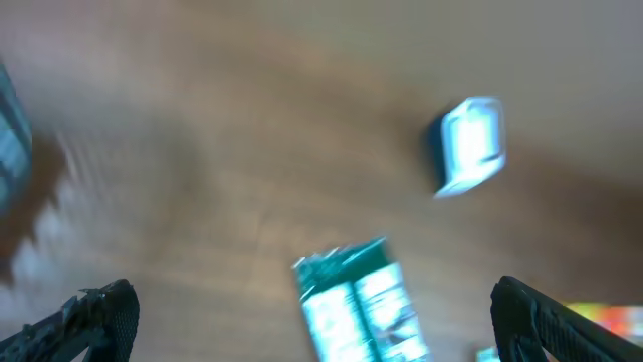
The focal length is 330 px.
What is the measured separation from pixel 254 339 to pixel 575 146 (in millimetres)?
708

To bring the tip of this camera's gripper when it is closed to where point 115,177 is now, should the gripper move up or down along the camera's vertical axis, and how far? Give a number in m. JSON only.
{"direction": "up", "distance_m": 0.039}

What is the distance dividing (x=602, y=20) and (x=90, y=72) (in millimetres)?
640

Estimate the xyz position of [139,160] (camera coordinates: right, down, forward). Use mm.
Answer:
(-204, -24, 360)

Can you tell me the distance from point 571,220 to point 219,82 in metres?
0.705

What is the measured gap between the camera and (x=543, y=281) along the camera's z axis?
0.552 metres

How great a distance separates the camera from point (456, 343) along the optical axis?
0.439 metres

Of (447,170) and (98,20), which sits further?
(447,170)

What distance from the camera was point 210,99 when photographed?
1.390 ft

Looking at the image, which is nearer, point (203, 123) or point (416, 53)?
point (203, 123)

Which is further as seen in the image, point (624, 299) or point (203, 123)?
point (624, 299)

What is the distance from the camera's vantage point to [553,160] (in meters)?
0.701

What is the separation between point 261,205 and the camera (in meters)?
0.399

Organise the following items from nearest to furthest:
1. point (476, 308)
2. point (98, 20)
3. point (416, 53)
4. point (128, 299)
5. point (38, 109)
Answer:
1. point (128, 299)
2. point (38, 109)
3. point (98, 20)
4. point (476, 308)
5. point (416, 53)

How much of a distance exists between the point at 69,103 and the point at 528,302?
442mm

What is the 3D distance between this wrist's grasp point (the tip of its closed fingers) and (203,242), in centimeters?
29.3

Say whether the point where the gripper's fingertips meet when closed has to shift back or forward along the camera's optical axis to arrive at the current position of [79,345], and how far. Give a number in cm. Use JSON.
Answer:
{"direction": "back", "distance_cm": 2.7}

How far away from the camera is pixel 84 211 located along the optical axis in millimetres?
322

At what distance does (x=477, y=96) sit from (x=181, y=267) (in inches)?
21.15

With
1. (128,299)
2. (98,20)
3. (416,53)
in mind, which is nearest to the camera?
(128,299)

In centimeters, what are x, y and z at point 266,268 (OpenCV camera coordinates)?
(-6.4, 10.0, 37.4)

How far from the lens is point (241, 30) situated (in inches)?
19.10

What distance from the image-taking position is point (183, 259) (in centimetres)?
34.3

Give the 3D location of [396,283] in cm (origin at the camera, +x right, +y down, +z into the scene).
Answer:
(9.7, 13.2, 42.6)

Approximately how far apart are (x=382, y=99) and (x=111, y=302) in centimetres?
52.7

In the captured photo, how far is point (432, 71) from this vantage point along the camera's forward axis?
537 millimetres

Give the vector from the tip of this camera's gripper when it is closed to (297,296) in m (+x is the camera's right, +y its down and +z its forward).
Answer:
(-0.027, 0.098, 0.282)
